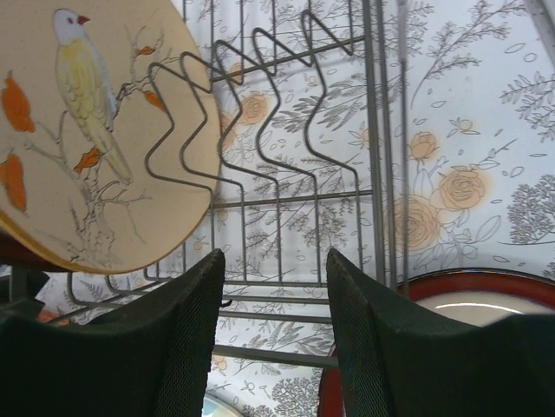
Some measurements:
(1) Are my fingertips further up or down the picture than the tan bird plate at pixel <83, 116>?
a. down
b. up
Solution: a
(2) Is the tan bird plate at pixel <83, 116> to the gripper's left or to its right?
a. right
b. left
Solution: b
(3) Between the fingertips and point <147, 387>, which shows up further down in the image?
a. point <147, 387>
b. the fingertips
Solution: a
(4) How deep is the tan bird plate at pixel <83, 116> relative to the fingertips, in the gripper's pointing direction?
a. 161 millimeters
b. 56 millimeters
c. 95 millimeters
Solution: c
